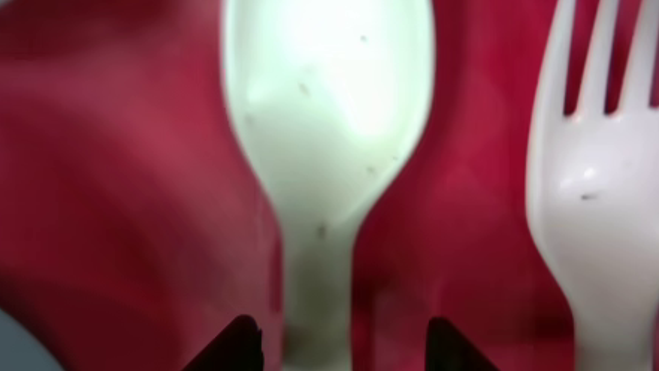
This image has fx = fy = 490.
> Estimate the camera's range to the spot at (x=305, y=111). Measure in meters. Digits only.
0.078
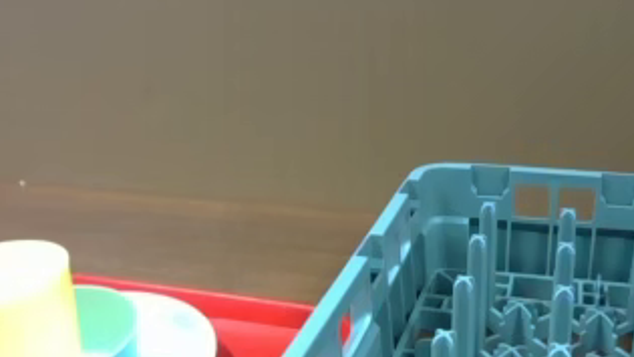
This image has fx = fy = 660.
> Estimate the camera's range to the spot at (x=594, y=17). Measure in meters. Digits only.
0.526
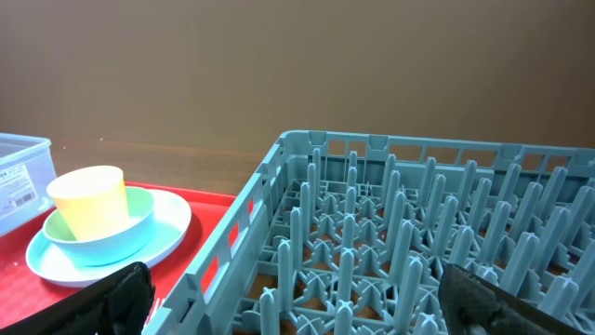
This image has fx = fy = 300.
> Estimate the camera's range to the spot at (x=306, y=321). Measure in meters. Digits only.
0.264
